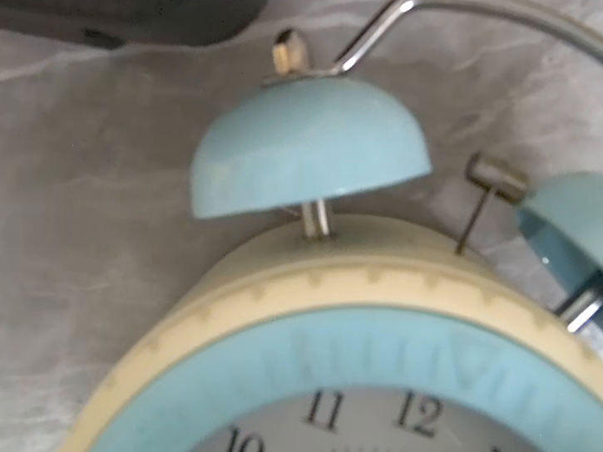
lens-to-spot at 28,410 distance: 12.0 cm
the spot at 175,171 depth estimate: 11.1 cm
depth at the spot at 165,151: 11.1 cm
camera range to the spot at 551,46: 10.4 cm
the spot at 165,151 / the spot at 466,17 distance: 6.3 cm
